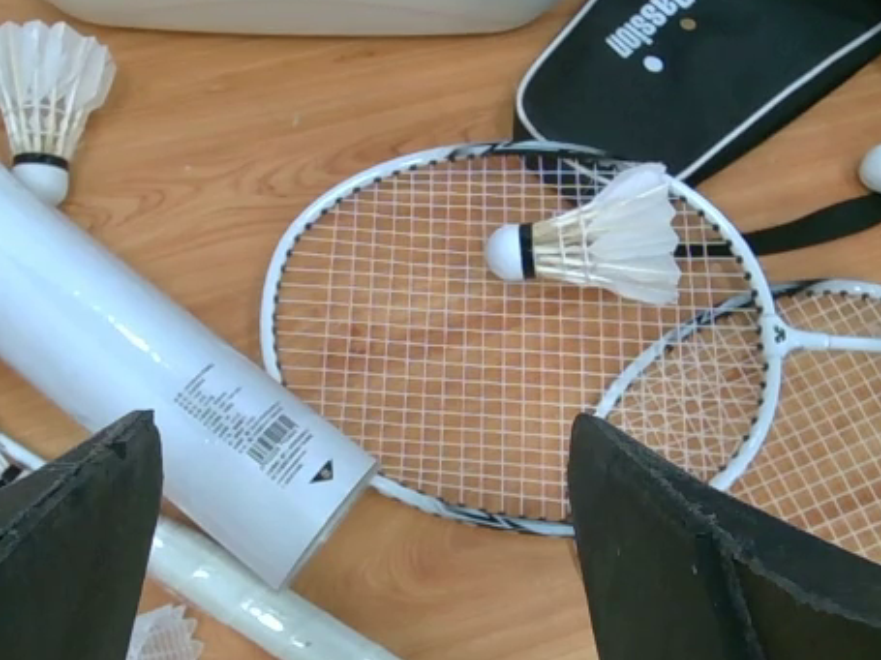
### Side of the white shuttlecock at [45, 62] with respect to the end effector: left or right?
left

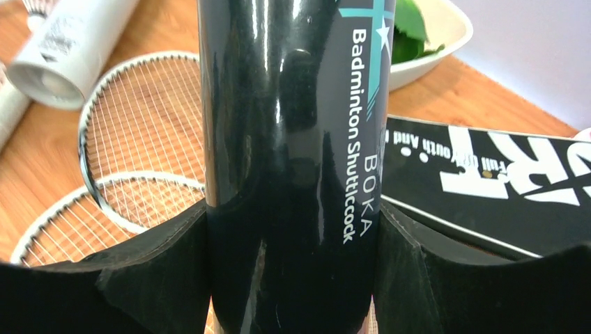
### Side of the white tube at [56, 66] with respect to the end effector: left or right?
left

